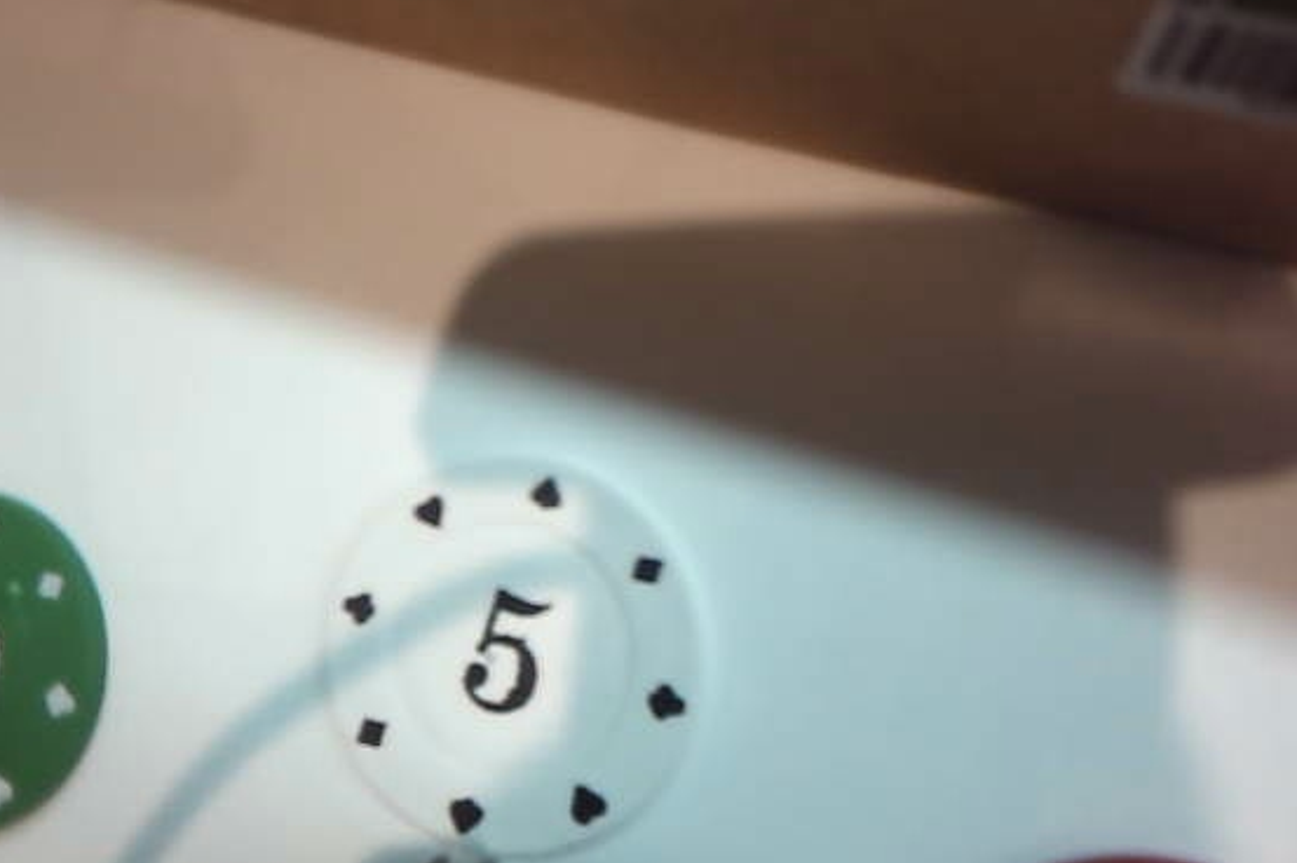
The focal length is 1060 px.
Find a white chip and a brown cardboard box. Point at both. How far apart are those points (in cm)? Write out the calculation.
White chip: at (514, 667), depth: about 10.6 cm
Brown cardboard box: at (941, 34), depth: about 7.4 cm
Gap across the image: about 5.9 cm
Depth gap = 10.6 - 7.4 = 3.2 cm
Distance = sqrt(gap across the image^2 + depth gap^2) = sqrt(5.9^2 + 3.2^2) = 6.7 cm
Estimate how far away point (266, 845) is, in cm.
11.1
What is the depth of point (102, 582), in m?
0.12
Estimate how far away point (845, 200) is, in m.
0.10
